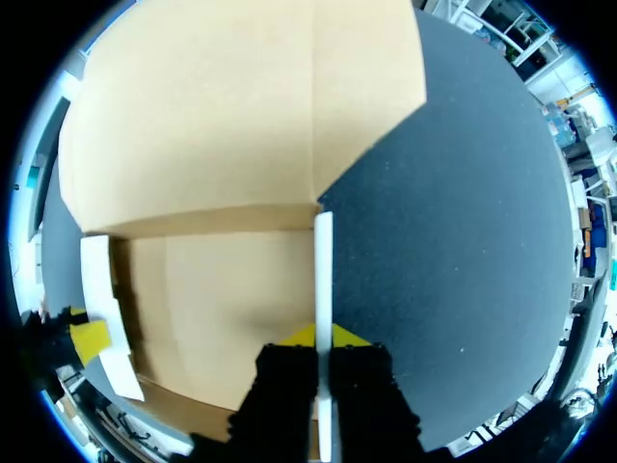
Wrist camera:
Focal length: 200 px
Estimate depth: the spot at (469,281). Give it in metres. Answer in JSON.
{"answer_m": 0.117}
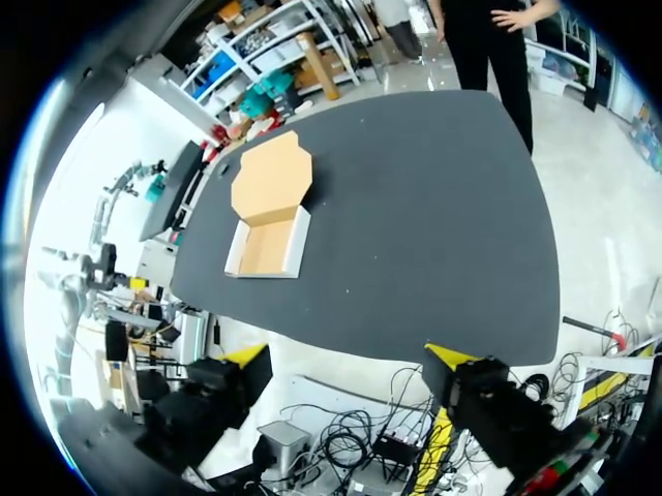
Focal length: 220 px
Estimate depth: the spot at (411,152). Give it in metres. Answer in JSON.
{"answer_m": 0.403}
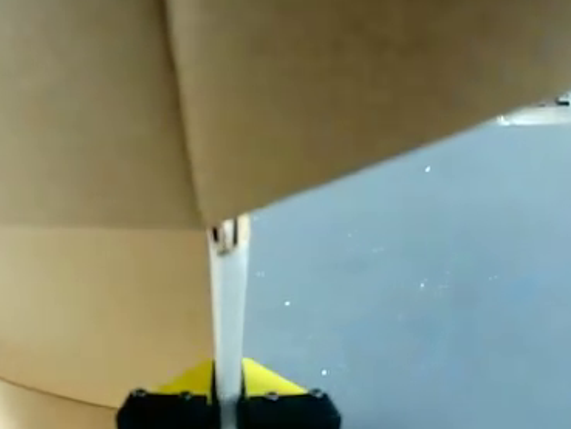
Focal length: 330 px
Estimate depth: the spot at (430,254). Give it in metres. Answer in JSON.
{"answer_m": 0.257}
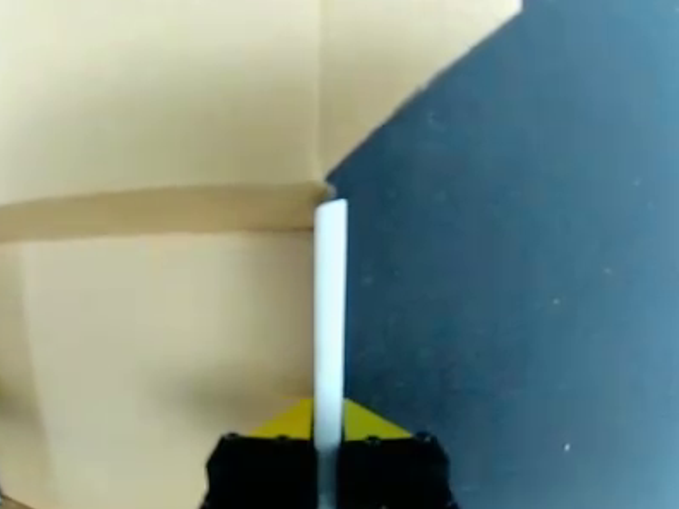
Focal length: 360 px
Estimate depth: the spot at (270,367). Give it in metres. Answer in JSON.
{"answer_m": 0.107}
